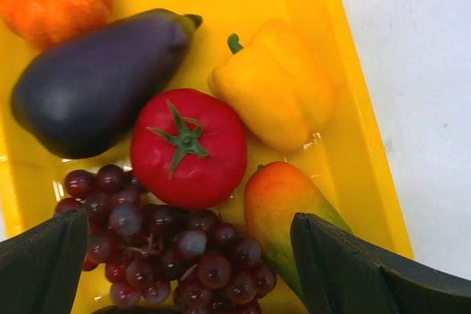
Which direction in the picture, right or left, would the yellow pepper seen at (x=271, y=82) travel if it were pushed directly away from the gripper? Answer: right
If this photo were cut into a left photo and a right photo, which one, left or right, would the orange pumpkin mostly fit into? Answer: left
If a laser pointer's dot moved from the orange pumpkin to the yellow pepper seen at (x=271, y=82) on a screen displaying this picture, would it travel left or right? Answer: right
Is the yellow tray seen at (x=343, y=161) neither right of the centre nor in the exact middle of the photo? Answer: no
